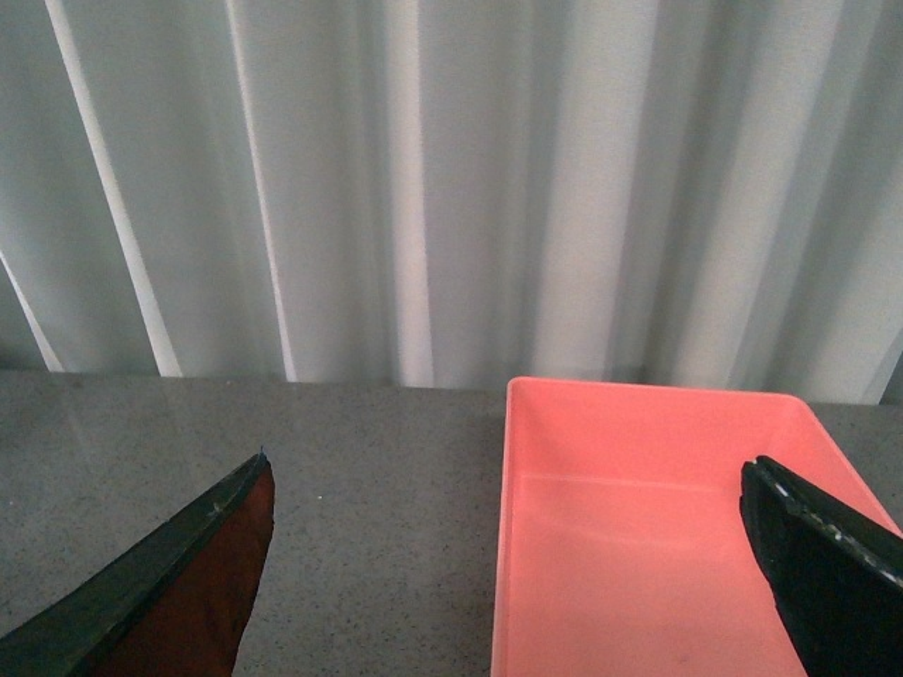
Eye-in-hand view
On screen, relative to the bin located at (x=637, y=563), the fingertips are higher.
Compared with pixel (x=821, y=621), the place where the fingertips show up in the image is higher.
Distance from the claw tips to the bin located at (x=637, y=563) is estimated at 39.4 centimetres.
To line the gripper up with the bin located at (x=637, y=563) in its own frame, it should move 13.6 centimetres to the right and 29.8 centimetres down.
